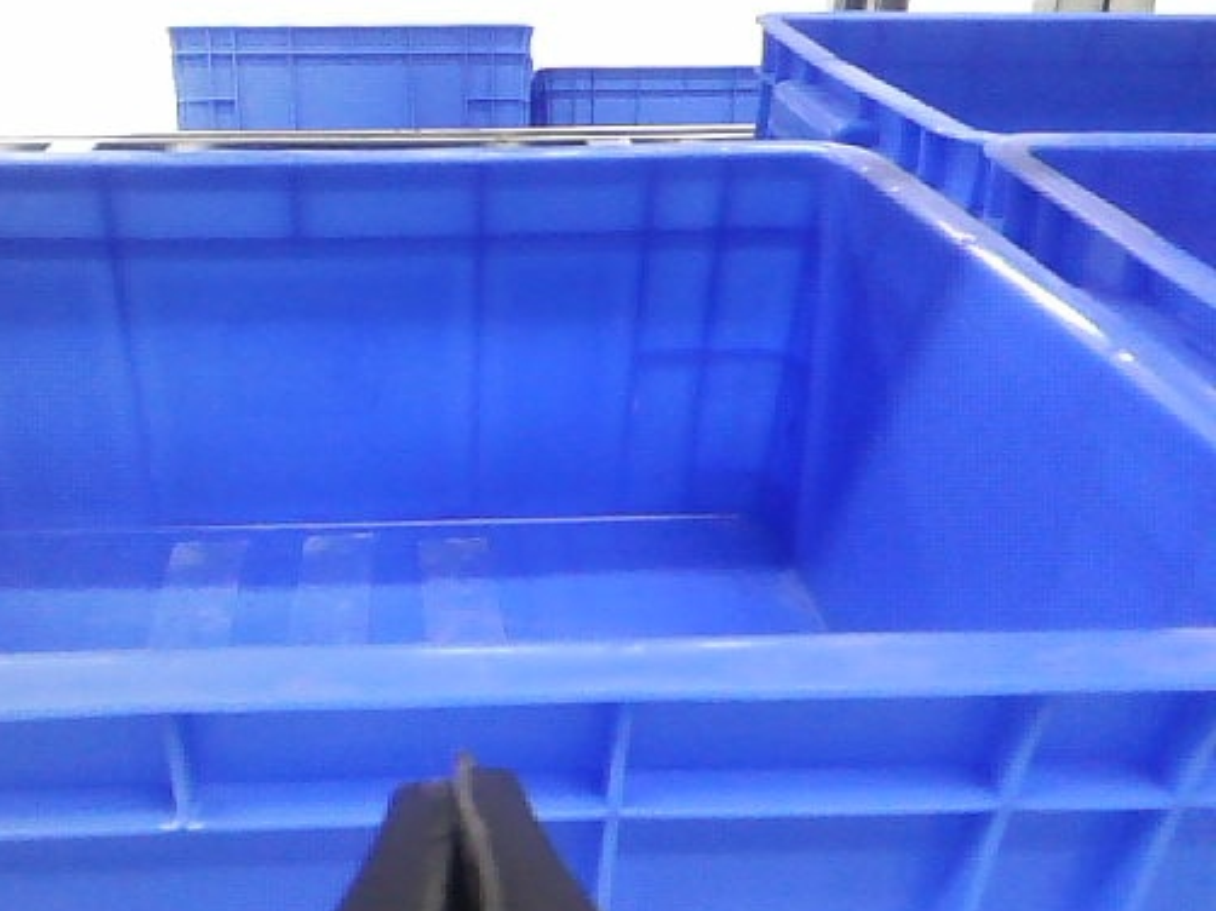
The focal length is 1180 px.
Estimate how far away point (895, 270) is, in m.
0.378
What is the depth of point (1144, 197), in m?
0.482
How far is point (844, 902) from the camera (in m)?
0.198
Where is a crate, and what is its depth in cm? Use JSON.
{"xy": [449, 73], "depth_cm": 108.6}
